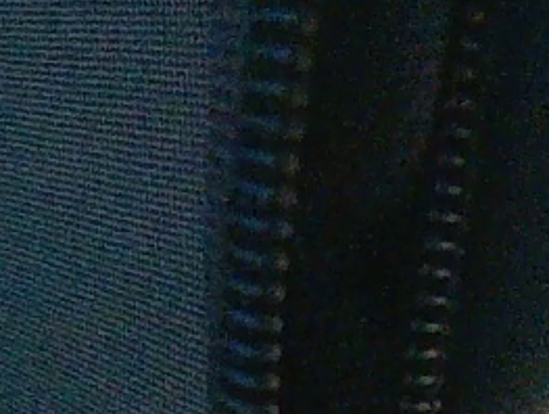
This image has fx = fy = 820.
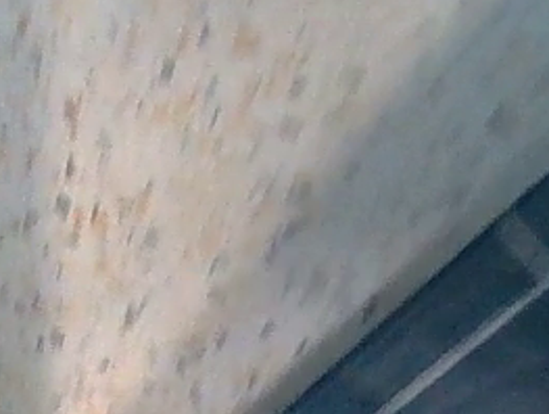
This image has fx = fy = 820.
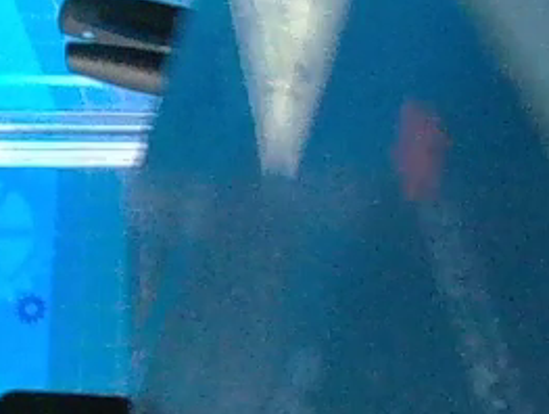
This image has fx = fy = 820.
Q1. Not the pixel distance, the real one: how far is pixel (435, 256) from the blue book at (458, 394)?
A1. 0.010 metres

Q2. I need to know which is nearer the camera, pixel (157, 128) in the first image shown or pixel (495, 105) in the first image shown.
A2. Pixel (495, 105) in the first image shown

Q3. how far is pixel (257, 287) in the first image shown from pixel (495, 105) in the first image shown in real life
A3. 0.031 metres

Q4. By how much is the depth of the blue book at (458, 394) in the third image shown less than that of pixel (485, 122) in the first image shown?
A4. 0.029 metres

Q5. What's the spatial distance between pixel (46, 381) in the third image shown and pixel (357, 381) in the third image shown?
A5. 0.764 metres

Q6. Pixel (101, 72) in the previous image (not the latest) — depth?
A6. 0.133 metres

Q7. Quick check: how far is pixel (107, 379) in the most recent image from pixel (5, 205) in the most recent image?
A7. 0.207 metres

